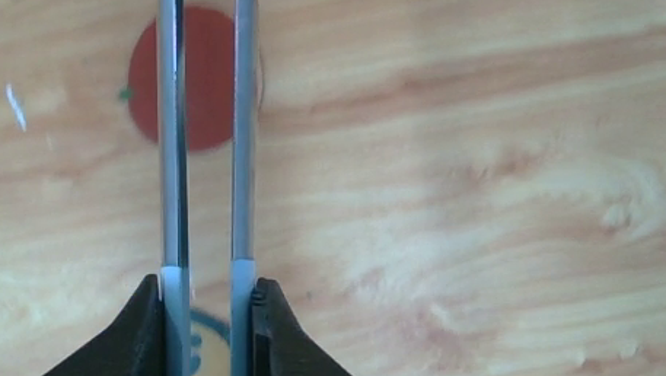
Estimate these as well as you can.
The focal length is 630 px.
Operator: Next, the distance between point column 469, row 277 and point column 413, row 331. Give it in cm. Number only.
Robot: 4.4
Operator: What's the camera depth reading for point column 153, row 101 in cm? Number only.
Robot: 35.6
Operator: Give me the range from the camera to point column 25, row 115. Give it in cm. Number only.
Robot: 35.5
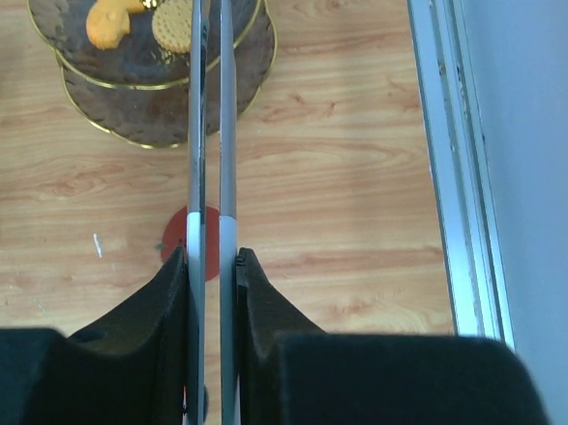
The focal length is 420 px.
Operator: Next, the distance between point column 558, row 272 and point column 412, row 39. Give it in cm. Number only.
Robot: 29.8
Operator: What's the camera depth reading for point column 470, row 275 in cm? Number only.
Robot: 49.6
Operator: Give me the range from the camera to point column 412, row 39. Give it in cm. Number only.
Robot: 51.2
